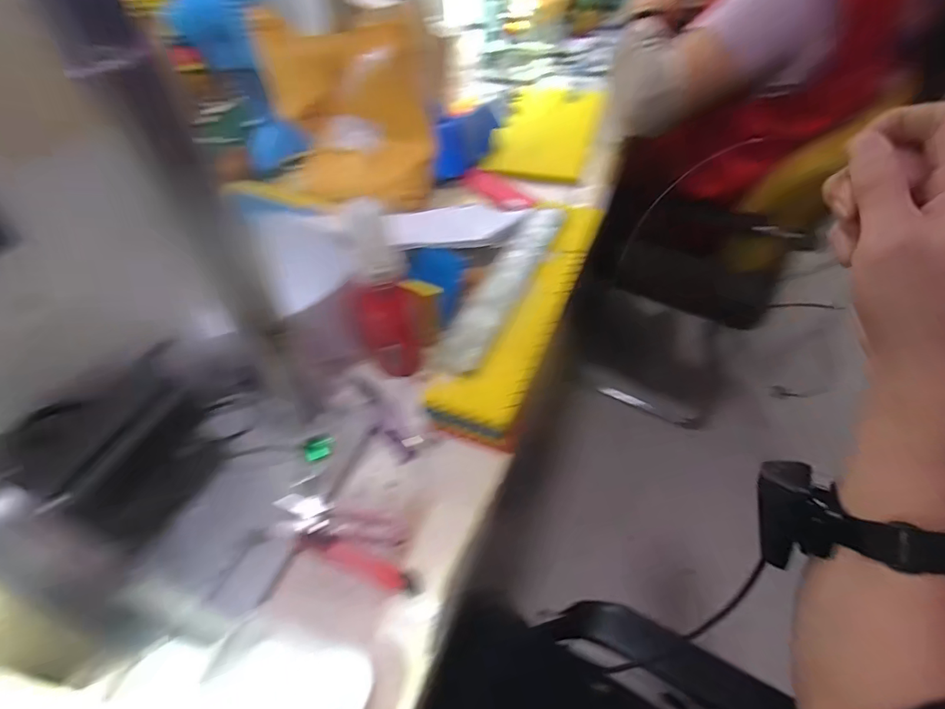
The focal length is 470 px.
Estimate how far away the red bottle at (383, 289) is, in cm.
43.7
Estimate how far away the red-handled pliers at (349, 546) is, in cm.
37.2
